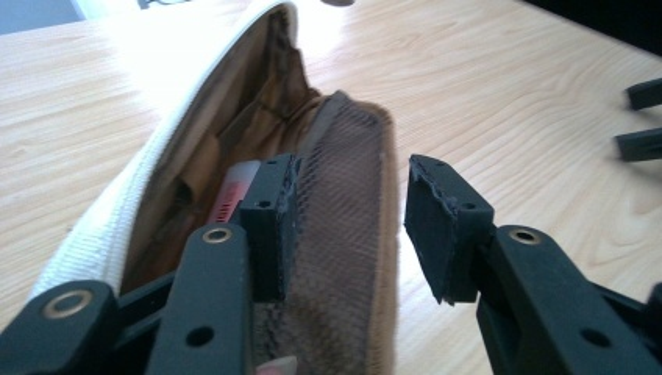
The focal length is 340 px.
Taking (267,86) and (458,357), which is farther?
(267,86)

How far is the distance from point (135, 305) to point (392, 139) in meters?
0.185

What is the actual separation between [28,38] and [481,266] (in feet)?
1.557

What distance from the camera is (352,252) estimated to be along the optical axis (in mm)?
165

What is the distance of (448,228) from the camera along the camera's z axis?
82mm

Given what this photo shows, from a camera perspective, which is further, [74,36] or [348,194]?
[74,36]

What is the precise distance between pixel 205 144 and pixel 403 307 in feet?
0.457

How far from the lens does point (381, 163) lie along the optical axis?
210 mm

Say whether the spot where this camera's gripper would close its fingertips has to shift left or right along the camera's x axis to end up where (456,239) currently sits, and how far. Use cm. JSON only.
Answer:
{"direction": "right", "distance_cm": 2.5}

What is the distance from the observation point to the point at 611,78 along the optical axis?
15.01 inches

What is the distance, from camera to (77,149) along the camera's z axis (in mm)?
254

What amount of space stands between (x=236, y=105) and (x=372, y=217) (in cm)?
9.3

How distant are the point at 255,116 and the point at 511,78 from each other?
11.06 inches

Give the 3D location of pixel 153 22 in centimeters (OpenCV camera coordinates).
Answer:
(-20.6, -19.2, 39.1)

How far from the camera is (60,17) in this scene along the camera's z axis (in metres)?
1.396

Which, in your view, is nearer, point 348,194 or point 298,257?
point 298,257

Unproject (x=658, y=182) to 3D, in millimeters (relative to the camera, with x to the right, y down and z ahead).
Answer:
(267, -5, 275)

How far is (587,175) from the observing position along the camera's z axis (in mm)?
275

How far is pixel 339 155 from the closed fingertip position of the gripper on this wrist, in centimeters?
9.8

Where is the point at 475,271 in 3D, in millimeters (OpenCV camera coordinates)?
(34, 20, 81)

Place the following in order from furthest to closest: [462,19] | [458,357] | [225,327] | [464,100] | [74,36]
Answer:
1. [462,19]
2. [74,36]
3. [464,100]
4. [458,357]
5. [225,327]

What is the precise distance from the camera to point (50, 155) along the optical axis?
24.8cm

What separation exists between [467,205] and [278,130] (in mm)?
207

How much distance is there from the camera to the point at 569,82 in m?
0.369

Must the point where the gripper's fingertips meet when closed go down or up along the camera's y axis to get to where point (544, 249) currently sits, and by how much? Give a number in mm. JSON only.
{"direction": "down", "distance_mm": 17}

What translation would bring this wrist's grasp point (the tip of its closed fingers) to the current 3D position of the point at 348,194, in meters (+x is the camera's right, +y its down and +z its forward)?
(0.005, 0.008, 0.081)

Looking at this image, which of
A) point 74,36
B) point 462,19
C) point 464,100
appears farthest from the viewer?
point 462,19
